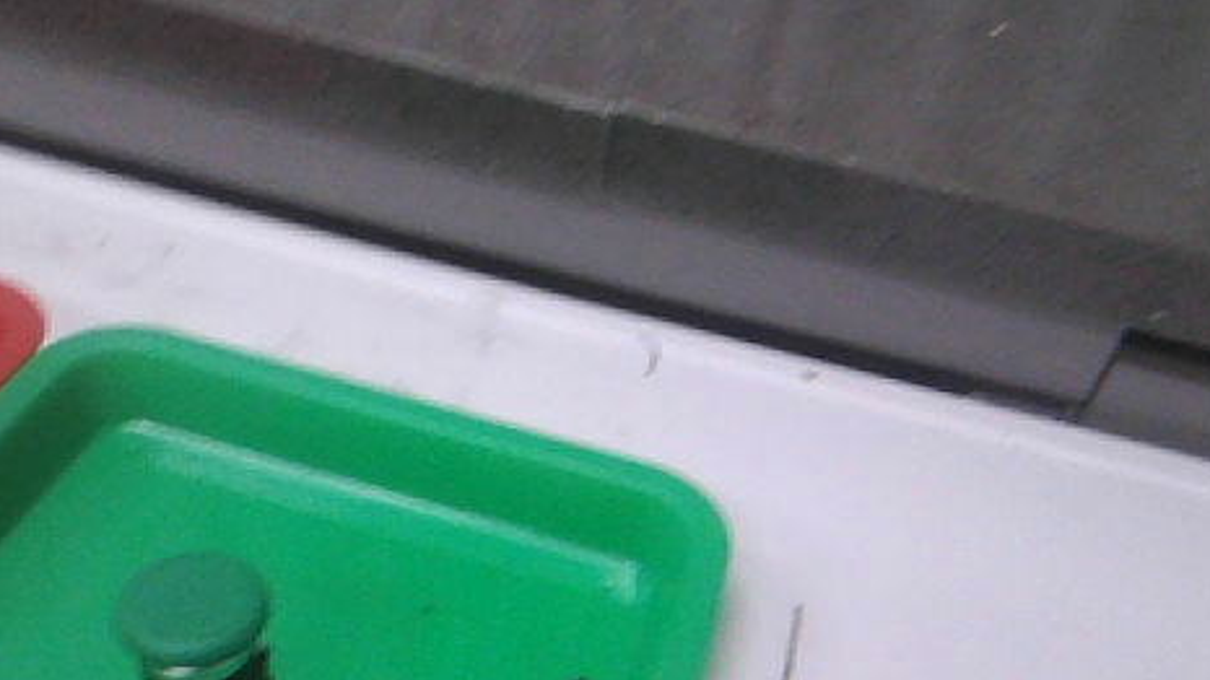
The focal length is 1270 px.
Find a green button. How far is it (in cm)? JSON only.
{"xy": [193, 613], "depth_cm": 32.0}
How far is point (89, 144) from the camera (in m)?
0.613
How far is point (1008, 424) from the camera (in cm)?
54.5
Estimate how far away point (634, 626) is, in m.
0.436
